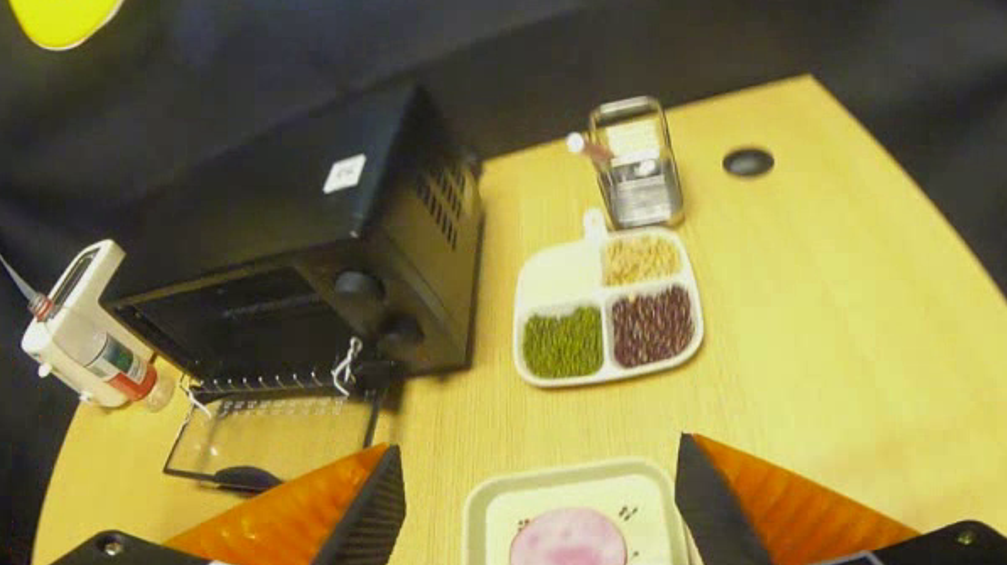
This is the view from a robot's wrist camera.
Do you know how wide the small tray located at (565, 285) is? 16.1 cm wide.
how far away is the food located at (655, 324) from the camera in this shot That's 42.1 cm.
